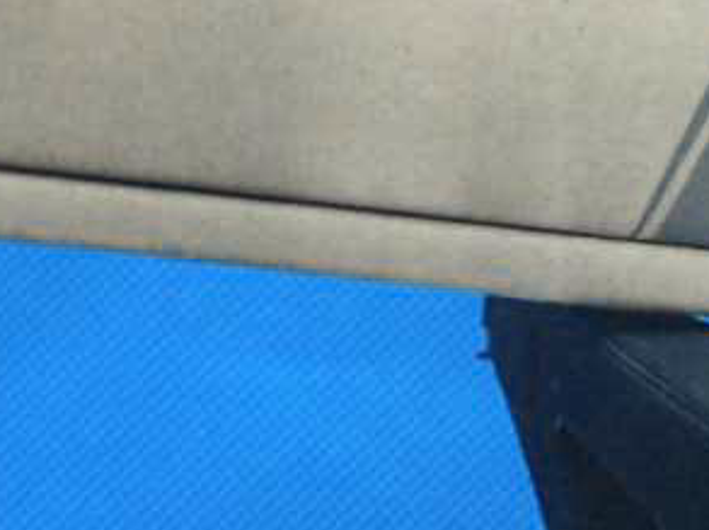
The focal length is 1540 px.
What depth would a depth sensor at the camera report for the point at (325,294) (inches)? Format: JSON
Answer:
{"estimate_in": 7.7}
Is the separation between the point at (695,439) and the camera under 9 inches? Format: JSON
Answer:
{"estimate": true}
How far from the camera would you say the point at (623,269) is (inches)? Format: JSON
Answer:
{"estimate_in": 4.6}
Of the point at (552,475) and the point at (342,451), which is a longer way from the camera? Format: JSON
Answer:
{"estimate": "point at (342,451)"}
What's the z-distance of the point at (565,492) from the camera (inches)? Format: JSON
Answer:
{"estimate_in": 5.6}
